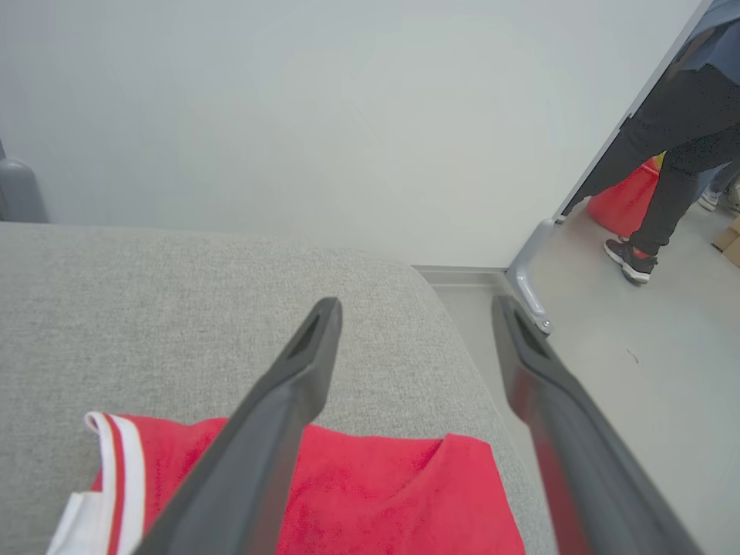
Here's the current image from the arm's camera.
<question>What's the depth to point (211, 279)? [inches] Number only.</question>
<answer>11.9</answer>
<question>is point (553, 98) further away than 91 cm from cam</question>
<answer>no</answer>
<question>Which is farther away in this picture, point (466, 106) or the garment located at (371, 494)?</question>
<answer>point (466, 106)</answer>
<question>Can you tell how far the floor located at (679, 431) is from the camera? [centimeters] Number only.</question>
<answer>91.7</answer>
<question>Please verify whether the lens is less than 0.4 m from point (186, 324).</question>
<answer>yes</answer>
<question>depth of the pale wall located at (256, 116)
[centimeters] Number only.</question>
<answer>55.0</answer>
